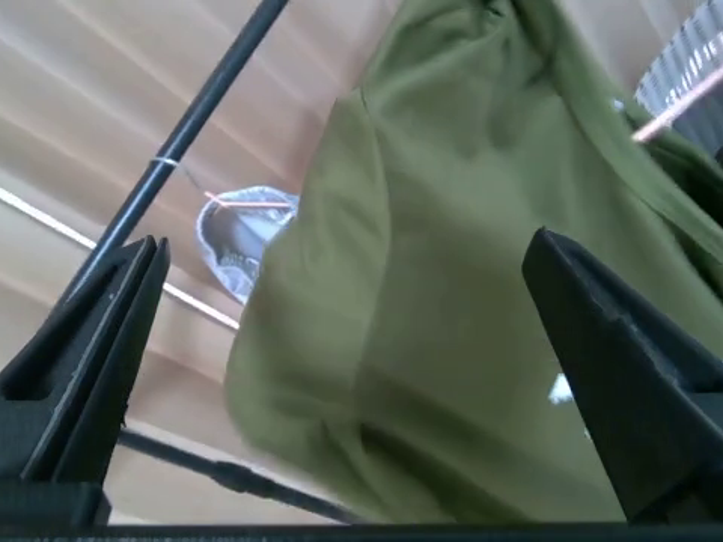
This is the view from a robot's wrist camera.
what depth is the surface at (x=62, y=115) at 23.3 inches.
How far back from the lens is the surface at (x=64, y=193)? 24.3 inches.
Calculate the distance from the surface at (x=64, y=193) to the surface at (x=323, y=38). 17.7 inches.
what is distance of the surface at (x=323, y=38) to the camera 29.8 inches.
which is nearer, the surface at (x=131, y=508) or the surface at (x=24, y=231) The surface at (x=24, y=231).
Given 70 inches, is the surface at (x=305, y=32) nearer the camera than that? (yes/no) Yes.
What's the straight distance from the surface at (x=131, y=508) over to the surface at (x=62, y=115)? 25.0 inches.
